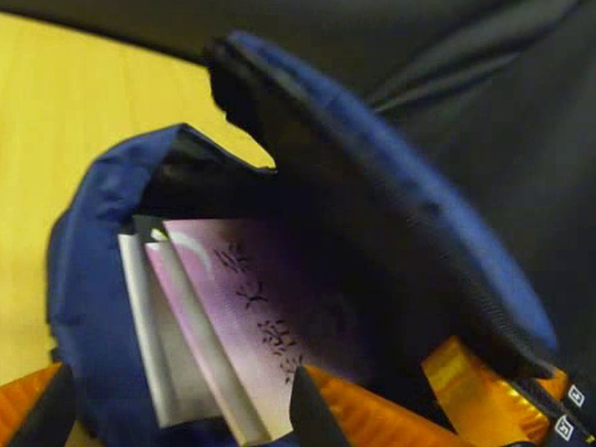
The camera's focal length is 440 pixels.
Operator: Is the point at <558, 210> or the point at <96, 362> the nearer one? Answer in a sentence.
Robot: That would be the point at <96, 362>.
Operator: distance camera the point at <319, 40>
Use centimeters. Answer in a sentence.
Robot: It's 51.4 centimetres away.
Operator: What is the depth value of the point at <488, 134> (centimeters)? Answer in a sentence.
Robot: It's 63.8 centimetres away.
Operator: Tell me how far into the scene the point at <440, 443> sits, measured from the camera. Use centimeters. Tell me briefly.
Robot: Roughly 9.6 centimetres from the viewpoint.
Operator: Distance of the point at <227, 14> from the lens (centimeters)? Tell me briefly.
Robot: 47.3 centimetres from the camera.
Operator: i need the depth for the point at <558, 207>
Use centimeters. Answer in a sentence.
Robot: The camera is 77.3 centimetres from the point at <558, 207>.
